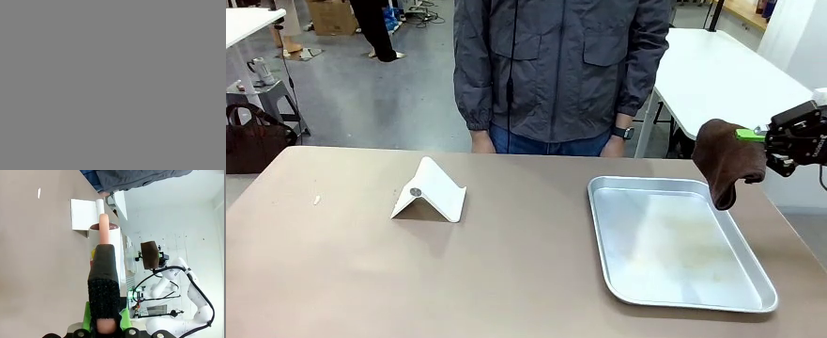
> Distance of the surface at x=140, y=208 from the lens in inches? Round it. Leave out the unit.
159
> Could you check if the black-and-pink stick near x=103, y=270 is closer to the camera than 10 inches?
yes
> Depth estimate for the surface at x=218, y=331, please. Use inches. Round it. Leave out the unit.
134
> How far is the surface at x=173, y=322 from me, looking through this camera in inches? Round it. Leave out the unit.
41
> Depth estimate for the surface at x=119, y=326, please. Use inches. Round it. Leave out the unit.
4
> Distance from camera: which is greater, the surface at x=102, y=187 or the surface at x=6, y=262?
surface at x=102, y=187
